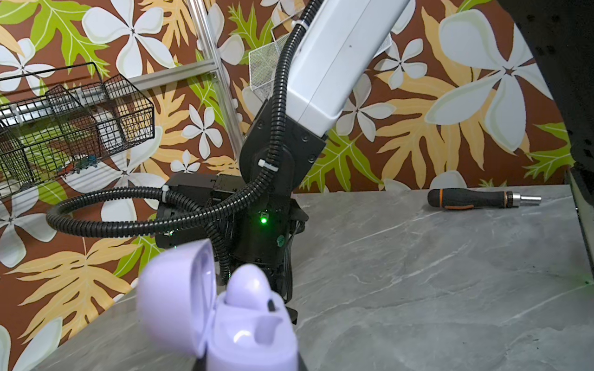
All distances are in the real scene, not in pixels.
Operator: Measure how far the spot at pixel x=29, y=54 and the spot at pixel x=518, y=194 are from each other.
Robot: distance from the spot at pixel x=29, y=54 to the spot at pixel x=518, y=194 is roughly 34.9 in
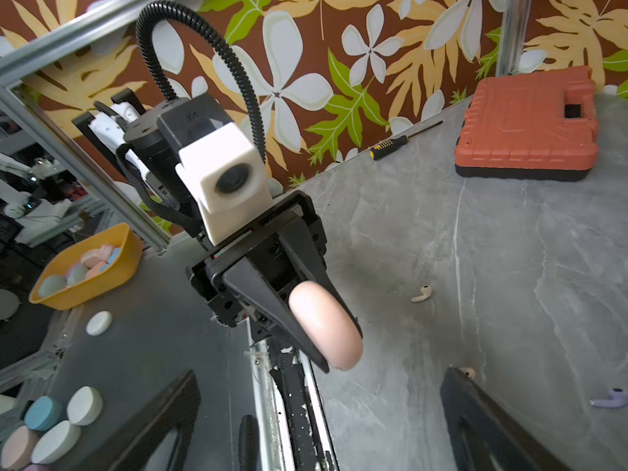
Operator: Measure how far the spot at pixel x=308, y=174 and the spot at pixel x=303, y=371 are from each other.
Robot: distance from the spot at pixel x=308, y=174 to the spot at pixel x=303, y=371 is roughly 19.8 in
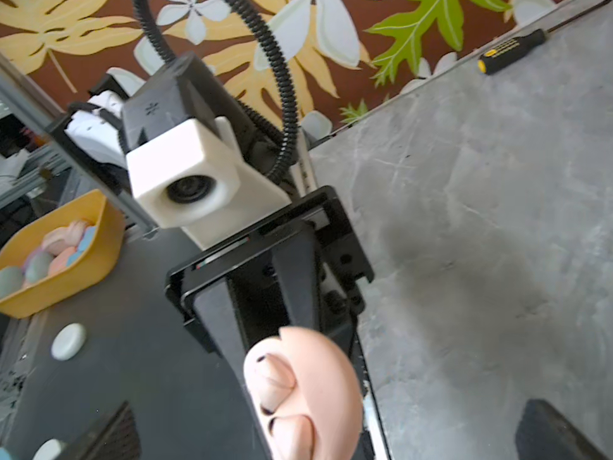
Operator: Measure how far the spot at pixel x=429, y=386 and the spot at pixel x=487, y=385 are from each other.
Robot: distance from the spot at pixel x=429, y=386 to the spot at pixel x=487, y=385 is roughly 1.9 in
